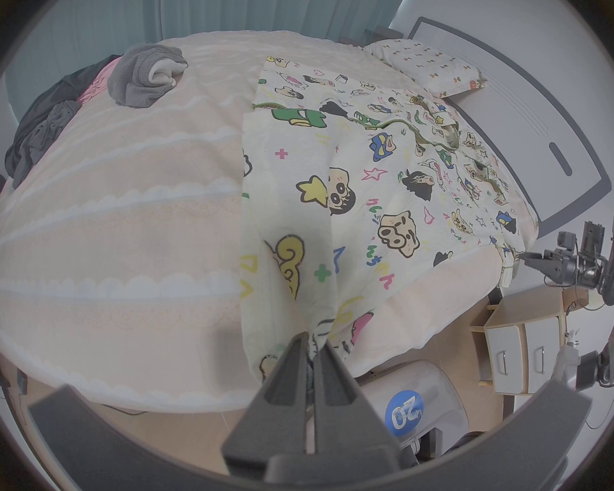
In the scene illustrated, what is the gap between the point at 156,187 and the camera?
4.59 inches

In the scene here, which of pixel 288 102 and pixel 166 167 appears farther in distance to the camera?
pixel 288 102

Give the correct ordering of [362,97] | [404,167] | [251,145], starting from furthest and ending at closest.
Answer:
[362,97] → [404,167] → [251,145]

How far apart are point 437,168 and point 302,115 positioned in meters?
0.225

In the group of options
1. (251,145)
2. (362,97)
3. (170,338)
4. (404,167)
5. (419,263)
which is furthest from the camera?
(362,97)

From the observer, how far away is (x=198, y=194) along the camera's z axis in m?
0.122

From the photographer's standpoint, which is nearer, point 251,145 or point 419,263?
point 251,145

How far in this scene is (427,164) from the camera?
0.686ft

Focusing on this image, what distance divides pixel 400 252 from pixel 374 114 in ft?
0.787

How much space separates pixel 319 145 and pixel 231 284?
0.114 metres

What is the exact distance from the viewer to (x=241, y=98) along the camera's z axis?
179 millimetres

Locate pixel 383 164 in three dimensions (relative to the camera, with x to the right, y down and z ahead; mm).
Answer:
(82, -87, 169)

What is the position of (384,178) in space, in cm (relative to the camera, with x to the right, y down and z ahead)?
(7.8, -6.7, 16.1)

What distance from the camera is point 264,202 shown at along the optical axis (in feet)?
0.340

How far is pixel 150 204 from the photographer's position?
0.363ft

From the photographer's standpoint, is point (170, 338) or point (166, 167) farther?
point (166, 167)

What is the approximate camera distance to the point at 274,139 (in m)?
0.111

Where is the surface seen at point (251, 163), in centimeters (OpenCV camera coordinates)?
(-3.7, -5.5, 10.9)

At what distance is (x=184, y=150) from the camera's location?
0.136 meters

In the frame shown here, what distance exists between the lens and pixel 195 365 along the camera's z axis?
0.083 meters

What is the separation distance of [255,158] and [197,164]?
68mm

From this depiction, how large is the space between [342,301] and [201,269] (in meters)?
0.094

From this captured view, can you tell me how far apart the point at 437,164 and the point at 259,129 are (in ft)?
0.875
